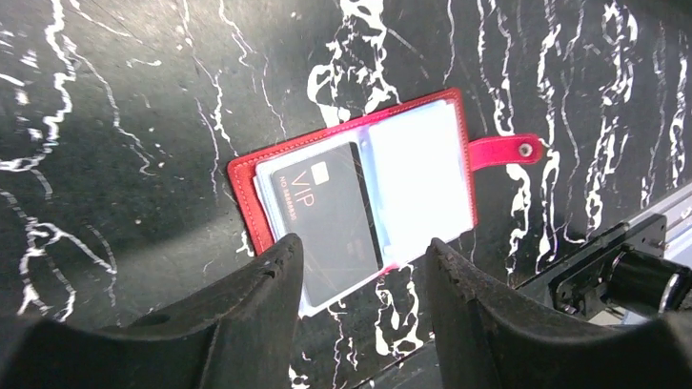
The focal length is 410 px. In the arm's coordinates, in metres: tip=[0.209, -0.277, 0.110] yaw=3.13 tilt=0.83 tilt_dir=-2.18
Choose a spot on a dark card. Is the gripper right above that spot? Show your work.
Dark card: pixel (320, 222)
Going straight down, the gripper lands at: (282, 200)
Error right in the image ≈ 0.022 m
Error up in the image ≈ -0.016 m
Image right, in the arm's axes = (cos(yaw), sin(yaw)) = (cos(3.13), sin(3.13)) = (-1.000, 0.012)
Image up, in the arm's axes = (-sin(yaw), cos(yaw)) = (-0.012, -1.000)
Move = error right × image right + error up × image up = 0.022 × (-1.000, 0.012) + (-0.016) × (-0.012, -1.000) = (-0.022, 0.016) m
New position = tip + move = (0.209, -0.277) + (-0.022, 0.016) = (0.187, -0.261) m
Length of the move = √((-0.022)² + 0.016²) = 0.027 m
Lined up (within 0.02 m)? 0.027 ≥ 0.02, so no
